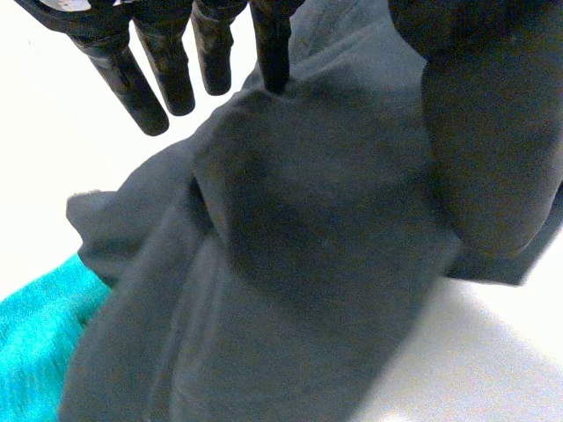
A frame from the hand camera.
[INFO] closest between the spot at pixel (91,280) and the spot at pixel (3,184): The spot at pixel (91,280)
[INFO] viewer distance to the spot at pixel (61,273): 0.291 meters
[INFO] distance from the spot at pixel (27,379) to the spot at pixel (64,301): 0.054 meters
[INFO] camera depth of the spot at pixel (64,162): 0.548 meters
[INFO] measured depth of the spot at pixel (64,301): 0.257 meters
[INFO] viewer distance to the spot at pixel (27,379): 0.222 meters
[INFO] the spot at pixel (92,80) range from camera: 0.541 meters
[INFO] distance the spot at pixel (91,280) to the spot at pixel (92,80): 0.394 meters
